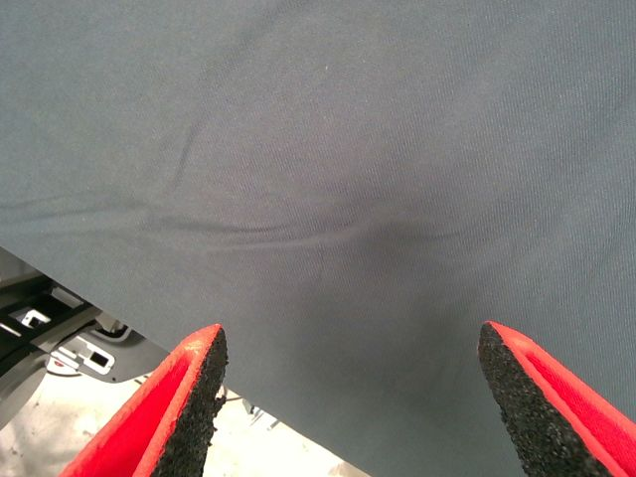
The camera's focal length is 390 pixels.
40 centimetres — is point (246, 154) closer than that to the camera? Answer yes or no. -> yes
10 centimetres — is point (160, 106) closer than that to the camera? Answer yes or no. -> no
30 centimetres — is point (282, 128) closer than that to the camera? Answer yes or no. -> yes
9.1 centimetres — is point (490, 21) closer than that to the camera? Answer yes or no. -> no
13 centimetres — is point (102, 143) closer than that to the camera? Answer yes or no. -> no
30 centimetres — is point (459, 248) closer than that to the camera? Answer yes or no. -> yes
